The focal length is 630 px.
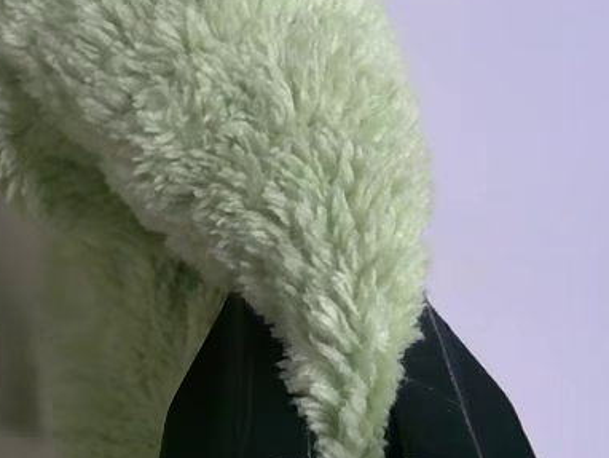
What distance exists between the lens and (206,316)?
88mm

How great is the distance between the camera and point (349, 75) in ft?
0.23

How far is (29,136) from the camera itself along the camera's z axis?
0.08 metres

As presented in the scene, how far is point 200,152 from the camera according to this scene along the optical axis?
0.216 ft

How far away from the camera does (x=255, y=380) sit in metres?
0.06

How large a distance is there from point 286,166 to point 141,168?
0.63 inches

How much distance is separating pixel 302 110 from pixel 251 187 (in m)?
0.01

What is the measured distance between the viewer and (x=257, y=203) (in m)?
0.06

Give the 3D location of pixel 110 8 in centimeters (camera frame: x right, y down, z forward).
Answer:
(-2.2, -2.5, 7.0)

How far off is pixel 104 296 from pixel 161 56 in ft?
0.17

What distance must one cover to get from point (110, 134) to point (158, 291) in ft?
0.12

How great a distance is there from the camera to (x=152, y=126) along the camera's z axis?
2.60 inches

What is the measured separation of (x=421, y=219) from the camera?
0.07m

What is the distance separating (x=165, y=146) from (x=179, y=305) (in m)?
0.04

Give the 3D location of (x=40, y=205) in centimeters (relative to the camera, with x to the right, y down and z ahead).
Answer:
(-3.9, -0.4, 9.0)

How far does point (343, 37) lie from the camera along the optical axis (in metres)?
0.07

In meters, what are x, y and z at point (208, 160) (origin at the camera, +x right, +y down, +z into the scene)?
(-0.010, -0.007, 0.066)

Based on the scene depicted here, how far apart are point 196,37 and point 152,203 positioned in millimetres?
19
